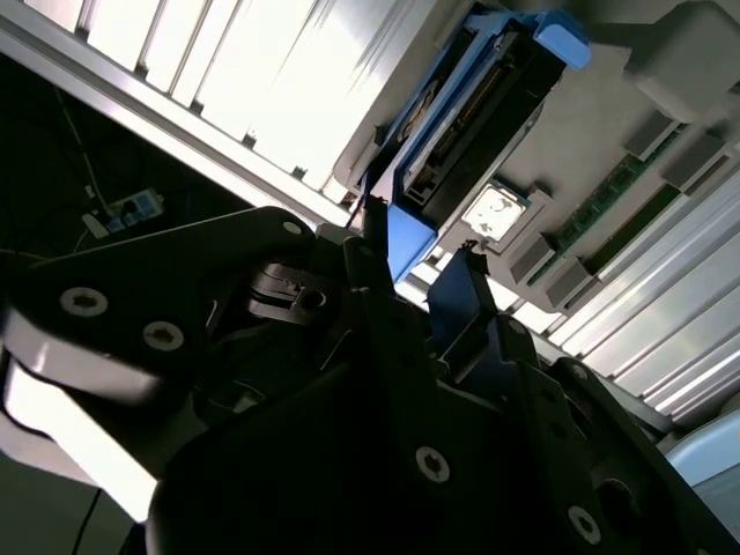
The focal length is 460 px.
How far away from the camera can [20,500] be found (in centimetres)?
128.6

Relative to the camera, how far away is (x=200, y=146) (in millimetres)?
319

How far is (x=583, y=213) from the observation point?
30.9cm

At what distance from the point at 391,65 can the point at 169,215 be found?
1.106m

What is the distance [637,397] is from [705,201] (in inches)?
7.41

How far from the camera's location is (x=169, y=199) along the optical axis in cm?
121.6

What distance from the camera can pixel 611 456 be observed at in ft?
0.321

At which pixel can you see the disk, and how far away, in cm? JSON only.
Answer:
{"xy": [464, 126], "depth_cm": 15.3}

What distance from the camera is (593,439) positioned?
0.101m

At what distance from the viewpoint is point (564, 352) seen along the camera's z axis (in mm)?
391

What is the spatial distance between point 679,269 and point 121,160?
1.237 metres

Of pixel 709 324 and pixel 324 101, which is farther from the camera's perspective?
pixel 709 324

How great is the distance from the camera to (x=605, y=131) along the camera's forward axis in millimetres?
292

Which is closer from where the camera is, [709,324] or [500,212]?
[500,212]

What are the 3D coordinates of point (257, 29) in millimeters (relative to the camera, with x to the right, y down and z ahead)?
(-68, -151, 279)

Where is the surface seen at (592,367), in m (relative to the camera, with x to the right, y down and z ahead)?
(0.195, 0.080, 0.395)

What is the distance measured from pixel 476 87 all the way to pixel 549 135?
17.2cm
